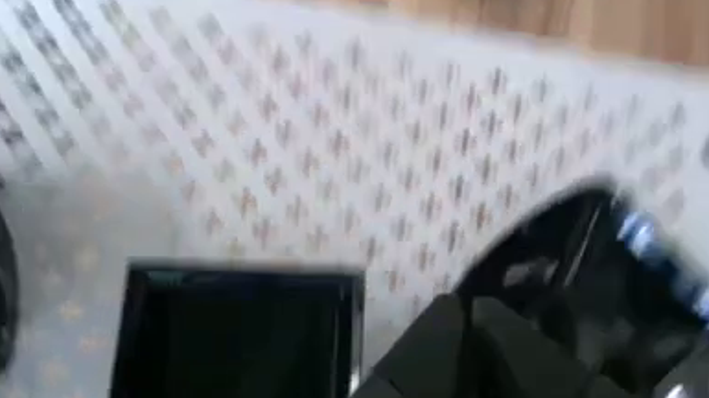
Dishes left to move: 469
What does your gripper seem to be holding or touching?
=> It seems to be at a rounded, glossy black dish.
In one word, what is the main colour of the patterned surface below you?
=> White
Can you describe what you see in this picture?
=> A blurry view shows a square black dish and a rounded, glossy black dish by your dark gripper, over a white surface with a repeating pattern.
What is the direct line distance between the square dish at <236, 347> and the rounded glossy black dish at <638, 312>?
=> 0.106 m
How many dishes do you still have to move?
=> 469 dishes
